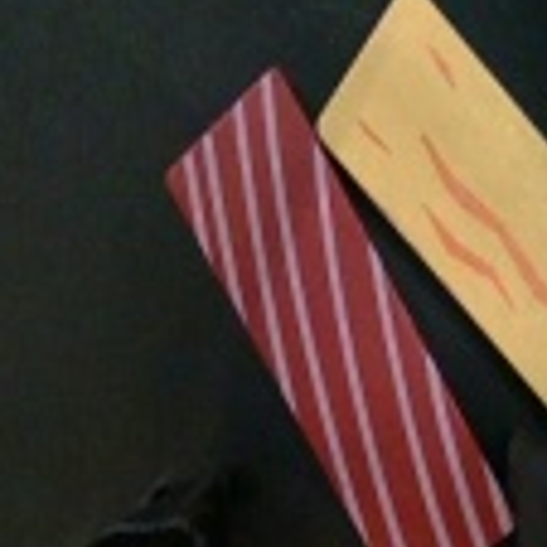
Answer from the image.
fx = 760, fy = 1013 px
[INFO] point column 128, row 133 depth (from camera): 150 millimeters
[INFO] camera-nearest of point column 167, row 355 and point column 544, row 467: point column 544, row 467
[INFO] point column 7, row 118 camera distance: 154 millimeters
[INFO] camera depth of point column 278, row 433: 148 millimeters
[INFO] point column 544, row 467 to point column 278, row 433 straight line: 51 millimeters
